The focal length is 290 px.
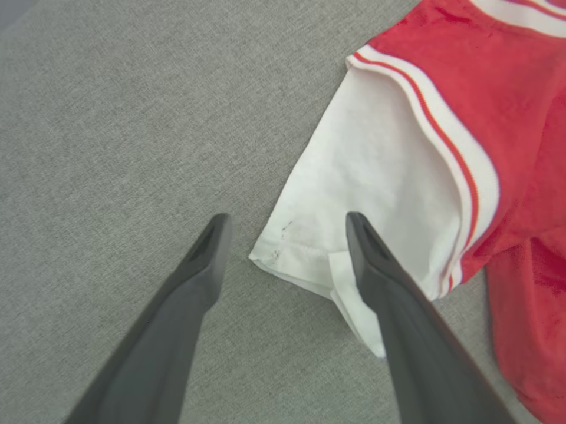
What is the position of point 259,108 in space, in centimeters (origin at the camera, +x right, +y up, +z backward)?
(-1.4, 6.3, -17.3)

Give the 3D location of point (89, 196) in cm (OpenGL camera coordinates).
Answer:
(-11.8, 1.0, -17.1)

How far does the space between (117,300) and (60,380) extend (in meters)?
0.06

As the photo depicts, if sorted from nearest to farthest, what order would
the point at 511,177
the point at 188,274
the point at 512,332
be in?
the point at 188,274
the point at 511,177
the point at 512,332

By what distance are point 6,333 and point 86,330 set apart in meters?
0.05

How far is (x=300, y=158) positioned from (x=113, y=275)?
132 millimetres

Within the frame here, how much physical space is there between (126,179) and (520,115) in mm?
211

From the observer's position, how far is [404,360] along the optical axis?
63 mm

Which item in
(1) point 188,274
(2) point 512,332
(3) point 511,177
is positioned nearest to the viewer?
(1) point 188,274

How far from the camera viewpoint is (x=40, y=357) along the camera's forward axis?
16.9 centimetres

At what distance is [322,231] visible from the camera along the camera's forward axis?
0.556 ft

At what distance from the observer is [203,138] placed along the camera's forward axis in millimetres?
172

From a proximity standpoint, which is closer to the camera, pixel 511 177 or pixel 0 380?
pixel 511 177

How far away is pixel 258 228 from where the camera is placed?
0.564ft

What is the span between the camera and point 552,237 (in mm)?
151

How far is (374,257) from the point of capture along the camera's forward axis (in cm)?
8.2

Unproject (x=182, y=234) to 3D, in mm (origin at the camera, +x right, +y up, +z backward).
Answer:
(-60, -13, -171)

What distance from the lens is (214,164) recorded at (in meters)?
0.17

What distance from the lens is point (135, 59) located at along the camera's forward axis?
0.17m

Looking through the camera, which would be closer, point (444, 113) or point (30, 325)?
point (444, 113)

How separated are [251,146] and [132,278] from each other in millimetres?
106

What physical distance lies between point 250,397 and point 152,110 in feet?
0.60

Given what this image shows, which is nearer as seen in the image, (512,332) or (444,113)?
(444,113)
